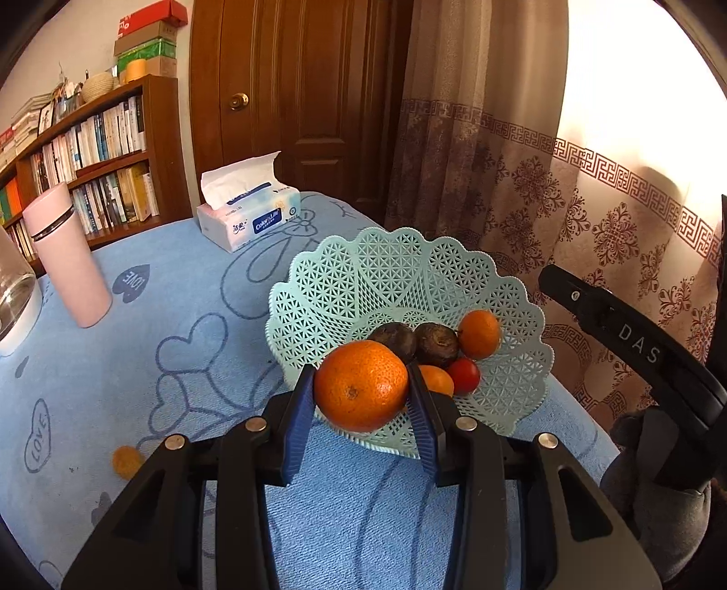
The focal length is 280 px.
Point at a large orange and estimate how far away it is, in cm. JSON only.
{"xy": [361, 386], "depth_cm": 9.9}
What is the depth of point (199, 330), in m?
0.23
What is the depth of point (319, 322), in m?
0.23
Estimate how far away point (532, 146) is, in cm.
56.9
